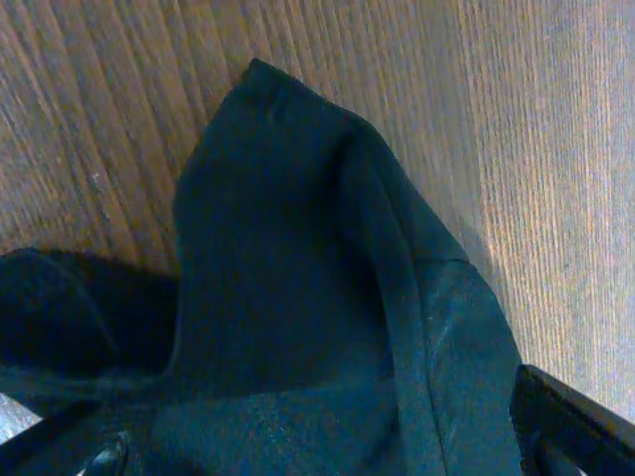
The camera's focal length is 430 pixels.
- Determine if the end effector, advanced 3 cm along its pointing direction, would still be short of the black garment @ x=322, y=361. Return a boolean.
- false
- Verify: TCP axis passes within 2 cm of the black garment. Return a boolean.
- true
